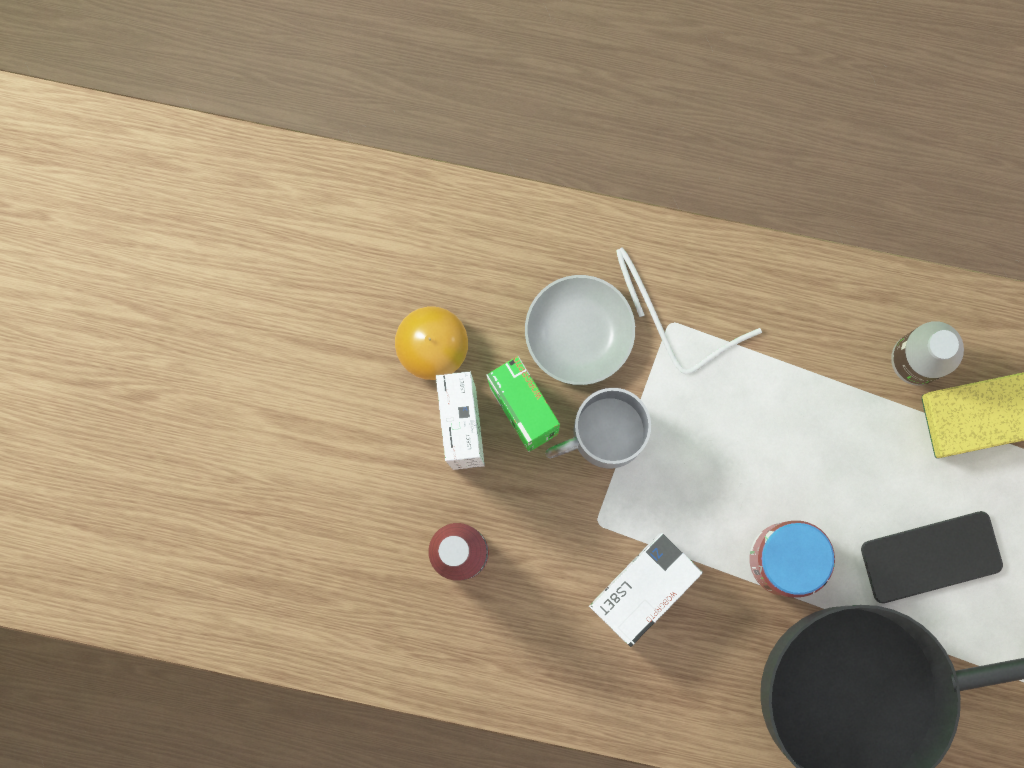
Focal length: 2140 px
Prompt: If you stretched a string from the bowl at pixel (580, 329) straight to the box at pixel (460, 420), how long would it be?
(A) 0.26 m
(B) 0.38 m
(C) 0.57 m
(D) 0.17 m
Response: (A) 0.26 m

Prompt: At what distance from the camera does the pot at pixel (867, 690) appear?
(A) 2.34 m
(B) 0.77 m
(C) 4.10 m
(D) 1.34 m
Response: (A) 2.34 m

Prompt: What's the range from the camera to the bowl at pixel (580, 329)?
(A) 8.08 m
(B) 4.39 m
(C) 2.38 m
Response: (C) 2.38 m

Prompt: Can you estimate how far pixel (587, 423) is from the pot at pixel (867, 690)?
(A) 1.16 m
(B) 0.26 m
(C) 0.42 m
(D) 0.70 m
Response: (C) 0.42 m

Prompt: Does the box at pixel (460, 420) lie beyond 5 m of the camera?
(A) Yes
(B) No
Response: (B) No

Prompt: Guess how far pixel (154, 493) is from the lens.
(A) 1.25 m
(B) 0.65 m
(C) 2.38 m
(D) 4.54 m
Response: (C) 2.38 m

